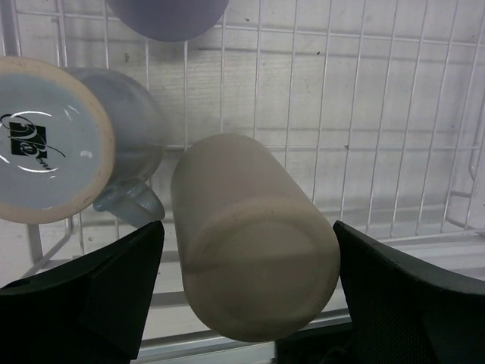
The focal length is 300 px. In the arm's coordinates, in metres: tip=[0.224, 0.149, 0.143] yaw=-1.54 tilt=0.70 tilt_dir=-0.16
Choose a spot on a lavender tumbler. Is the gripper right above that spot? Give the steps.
Lavender tumbler: pixel (167, 20)
Spot straight below the gripper: (245, 222)
Error right in the picture ≈ -0.038 m
Error up in the picture ≈ 0.106 m
Picture right, in the arm's axes = (cos(yaw), sin(yaw)) = (cos(-1.54), sin(-1.54)) = (0.031, -1.000)
Picture up, in the arm's axes = (-sin(yaw), cos(yaw)) = (1.000, 0.031)
Move = error right · picture right + error up · picture up = -0.038 · (0.031, -1.000) + 0.106 · (1.000, 0.031) = (0.105, 0.041) m
Goal = tip + move = (0.224, 0.149) + (0.105, 0.041) = (0.329, 0.190) m
Length of the move = √(0.105² + 0.041²) = 0.113 m
Lined up (within 0.02 m)? 0.113 ≥ 0.02, so no
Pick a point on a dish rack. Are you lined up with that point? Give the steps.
Dish rack: pixel (361, 92)
Spot straight below the gripper: (245, 222)
Error right in the picture ≈ 0.131 m
Error up in the picture ≈ 0.079 m
Picture right, in the arm's axes = (cos(yaw), sin(yaw)) = (cos(-1.54), sin(-1.54)) = (0.031, -1.000)
Picture up, in the arm's axes = (-sin(yaw), cos(yaw)) = (1.000, 0.031)
Move = error right · picture right + error up · picture up = 0.131 · (0.031, -1.000) + 0.079 · (1.000, 0.031) = (0.083, -0.129) m
Goal = tip + move = (0.224, 0.149) + (0.083, -0.129) = (0.307, 0.020) m
Length of the move = √(0.083² + (-0.129)²) = 0.153 m
Lined up (within 0.02 m)? 0.153 ≥ 0.02, so no
